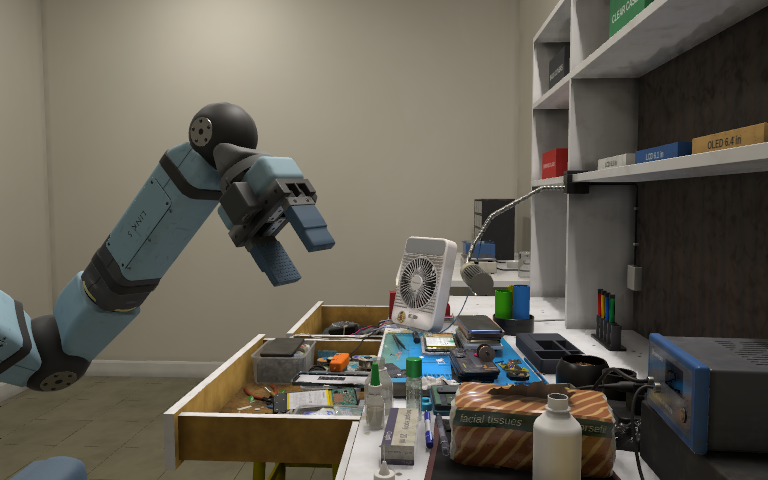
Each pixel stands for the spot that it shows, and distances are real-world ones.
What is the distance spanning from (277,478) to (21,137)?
2.585 meters

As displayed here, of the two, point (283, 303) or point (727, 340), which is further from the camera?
point (283, 303)

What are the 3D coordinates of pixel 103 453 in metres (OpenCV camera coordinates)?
(-1.215, 0.925, 2.559)

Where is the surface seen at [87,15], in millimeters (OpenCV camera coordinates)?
(-1784, -1351, 3554)

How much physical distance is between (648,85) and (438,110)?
2.106 meters

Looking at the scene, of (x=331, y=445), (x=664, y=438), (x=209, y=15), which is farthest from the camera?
(x=209, y=15)

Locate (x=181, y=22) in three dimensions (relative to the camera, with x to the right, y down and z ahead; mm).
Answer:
(-1207, -1297, 3522)

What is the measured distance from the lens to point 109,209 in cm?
362.7

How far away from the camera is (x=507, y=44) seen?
3.415m

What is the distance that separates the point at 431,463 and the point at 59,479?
0.696 m

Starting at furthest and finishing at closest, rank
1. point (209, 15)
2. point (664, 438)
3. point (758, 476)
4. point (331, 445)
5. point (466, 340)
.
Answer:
1. point (209, 15)
2. point (466, 340)
3. point (331, 445)
4. point (664, 438)
5. point (758, 476)

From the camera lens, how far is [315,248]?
0.606 meters

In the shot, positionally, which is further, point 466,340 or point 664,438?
point 466,340

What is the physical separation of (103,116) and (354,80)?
1546 mm

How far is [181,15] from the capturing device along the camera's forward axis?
3519 mm

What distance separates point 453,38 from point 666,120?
91.06 inches

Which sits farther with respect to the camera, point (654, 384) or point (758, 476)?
point (654, 384)

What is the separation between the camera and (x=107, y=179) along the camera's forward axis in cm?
361.5

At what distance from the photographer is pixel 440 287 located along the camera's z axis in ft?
4.827

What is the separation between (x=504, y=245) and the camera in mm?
2879

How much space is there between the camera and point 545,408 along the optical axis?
0.658 m

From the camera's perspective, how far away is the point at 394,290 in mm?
1673

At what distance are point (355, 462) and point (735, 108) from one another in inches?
34.24
